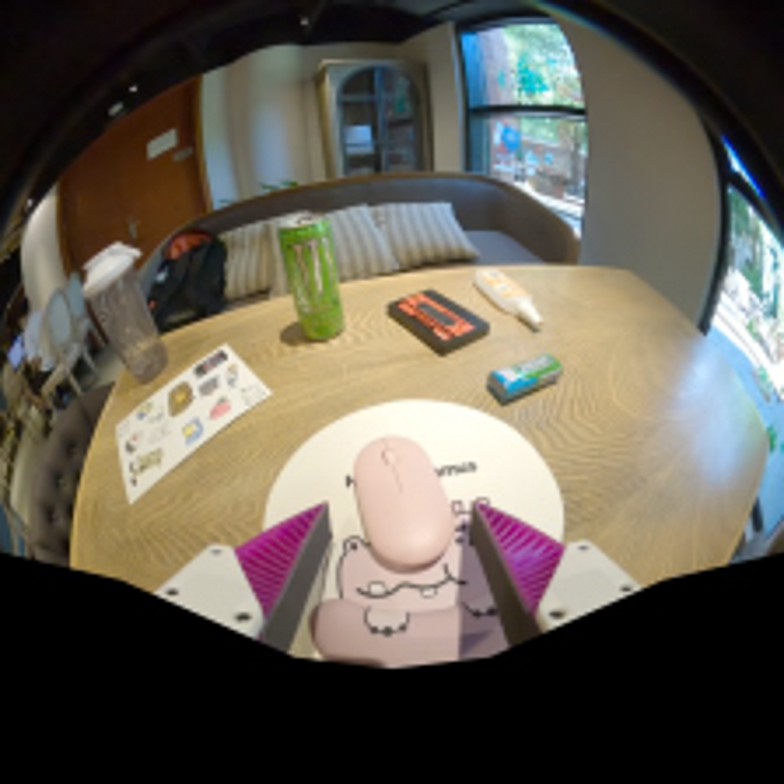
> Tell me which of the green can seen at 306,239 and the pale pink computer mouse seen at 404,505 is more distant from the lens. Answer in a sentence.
Comparing how far the green can seen at 306,239 and the pale pink computer mouse seen at 404,505 are from the camera, the farther is the green can.
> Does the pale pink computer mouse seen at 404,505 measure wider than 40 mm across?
yes
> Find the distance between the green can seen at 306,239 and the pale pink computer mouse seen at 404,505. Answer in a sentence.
The actual distance between the green can seen at 306,239 and the pale pink computer mouse seen at 404,505 is close to 266 mm.
